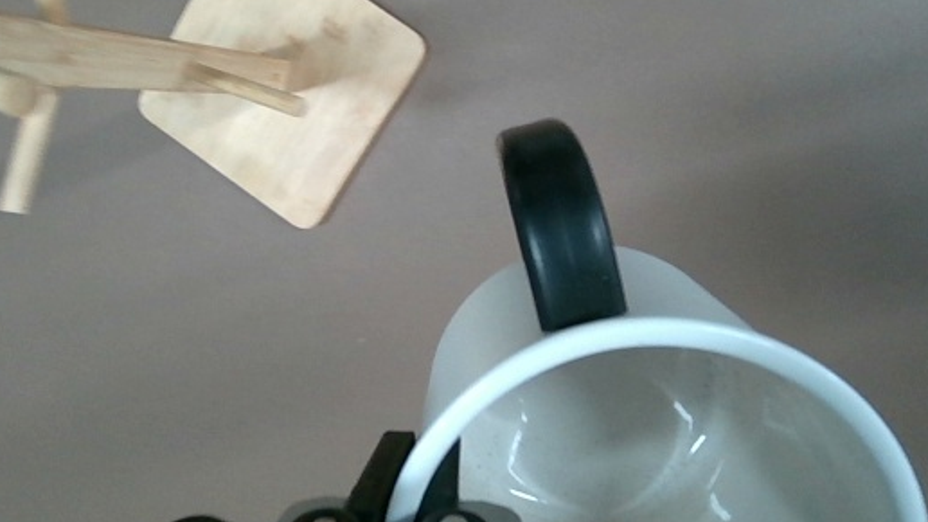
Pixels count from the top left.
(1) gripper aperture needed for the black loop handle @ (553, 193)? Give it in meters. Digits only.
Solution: 0.014
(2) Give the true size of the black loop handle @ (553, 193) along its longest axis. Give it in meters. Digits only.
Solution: 0.035
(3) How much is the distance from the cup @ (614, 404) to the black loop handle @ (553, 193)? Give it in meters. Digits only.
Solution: 0.100
